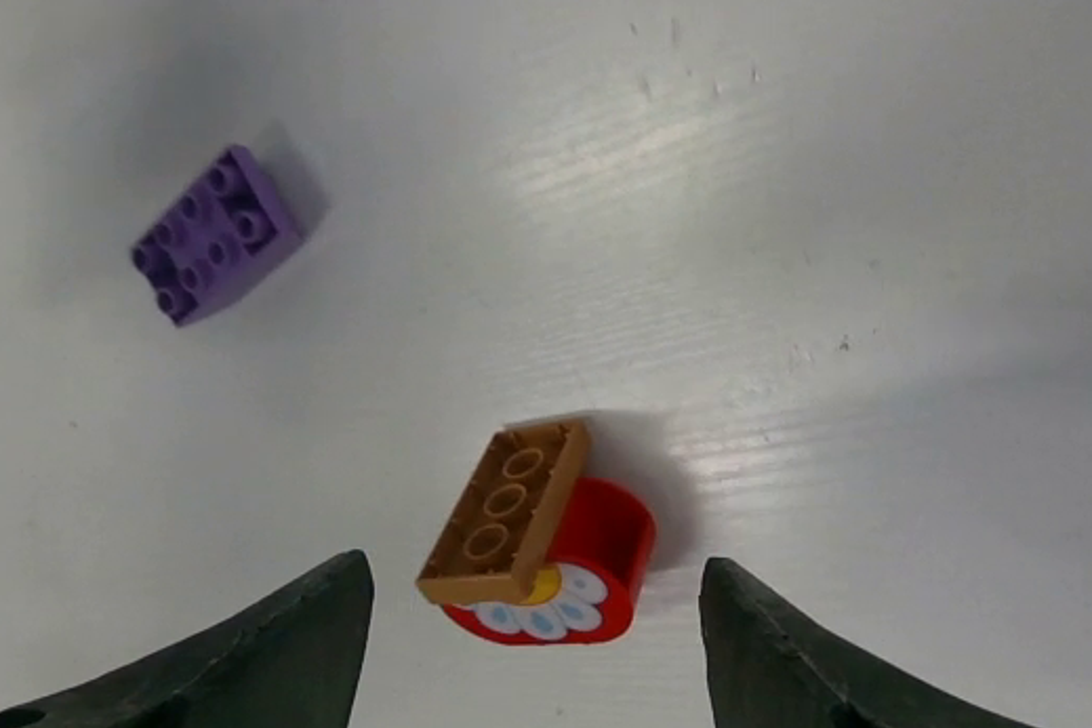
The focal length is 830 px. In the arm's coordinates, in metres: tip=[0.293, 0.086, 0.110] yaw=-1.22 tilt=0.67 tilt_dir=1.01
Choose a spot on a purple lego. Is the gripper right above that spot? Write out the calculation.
Purple lego: at (230, 230)
Spot straight below the gripper: (705, 421)
Error right in the image ≈ -0.149 m
Error up in the image ≈ 0.050 m
Image right, in the arm's axes = (cos(yaw), sin(yaw)) = (cos(-1.22), sin(-1.22)) = (0.344, -0.939)
Image up, in the arm's axes = (-sin(yaw), cos(yaw)) = (0.939, 0.344)
Move = error right × image right + error up × image up = -0.149 × (0.344, -0.939) + 0.050 × (0.939, 0.344) = (-0.004, 0.157) m
New position = tip + move = (0.293, 0.086) + (-0.004, 0.157) = (0.289, 0.243) m
Length of the move = √((-0.004)² + 0.157²) = 0.157 m
Lined up (within 0.02 m)? 0.157 ≥ 0.02, so no
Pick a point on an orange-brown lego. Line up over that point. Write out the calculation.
Orange-brown lego: at (495, 539)
Spot straight below the gripper: (705, 421)
Error right in the image ≈ -0.044 m
Error up in the image ≈ -0.028 m
Image right, in the arm's axes = (cos(yaw), sin(yaw)) = (cos(-1.22), sin(-1.22)) = (0.344, -0.939)
Image up, in the arm's axes = (-sin(yaw), cos(yaw)) = (0.939, 0.344)
Move = error right × image right + error up × image up = -0.044 × (0.344, -0.939) + (-0.028) × (0.939, 0.344) = (-0.041, 0.032) m
New position = tip + move = (0.293, 0.086) + (-0.041, 0.032) = (0.252, 0.118) m
Length of the move = √((-0.041)² + 0.032²) = 0.052 m
Lined up to begin with (within 0.02 m)? 0.052 ≥ 0.02, so no
